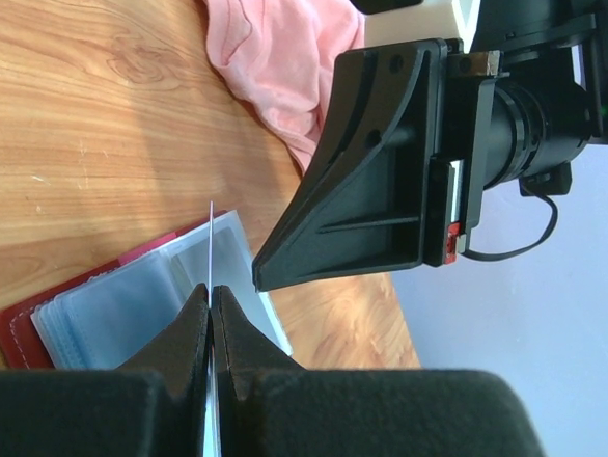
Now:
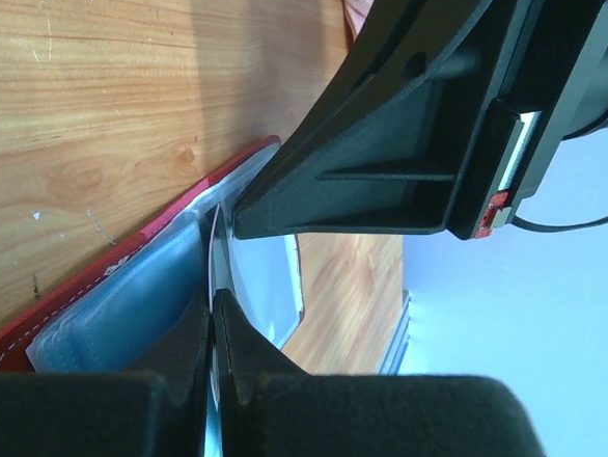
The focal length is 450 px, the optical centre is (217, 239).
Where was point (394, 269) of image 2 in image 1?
[407, 358]
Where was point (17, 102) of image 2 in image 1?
[71, 210]
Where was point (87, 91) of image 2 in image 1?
[110, 205]
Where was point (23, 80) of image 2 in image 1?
[74, 199]
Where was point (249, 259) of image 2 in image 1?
hidden
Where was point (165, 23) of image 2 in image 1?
[152, 166]
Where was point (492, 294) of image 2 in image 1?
[514, 368]
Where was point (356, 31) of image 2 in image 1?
[301, 162]
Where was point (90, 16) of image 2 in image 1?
[107, 165]
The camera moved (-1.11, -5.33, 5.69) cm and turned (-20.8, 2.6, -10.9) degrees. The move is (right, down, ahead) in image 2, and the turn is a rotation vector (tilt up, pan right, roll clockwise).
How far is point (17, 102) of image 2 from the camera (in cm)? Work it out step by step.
Match in image 1: (71, 210)
Lens distortion: small
With the camera's turn undone = (71, 210) rotated by (20.8, -2.6, 10.9) degrees = (57, -1)
Shift in y = -1 - 102 = -103 px
Pixels from centre = -1 - 239 = -240 px
Depth = (focal length · move down - pixels from centre · move ahead) / shift = (450 · (-5.33) - (-240) · 5.69) / (-103) = (-2398.5 - (-1365.6)) / (-103) = -1032.9 / (-103) = 10.0 cm
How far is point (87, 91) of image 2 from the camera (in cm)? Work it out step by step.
Match in image 1: (110, 205)
Lens distortion: small
With the camera's turn undone = (110, 205) rotated by (20.8, -2.6, 10.9) degrees = (101, 2)
Shift in y = 2 - 91 = -89 px
Pixels from centre = 2 - 239 = -237 px
Depth = (focal length · move down - pixels from centre · move ahead) / shift = (450 · (-5.33) - (-237) · 5.69) / (-89) = (-2398.5 - (-1348.53)) / (-89) = -1049.97 / (-89) = 11.8 cm
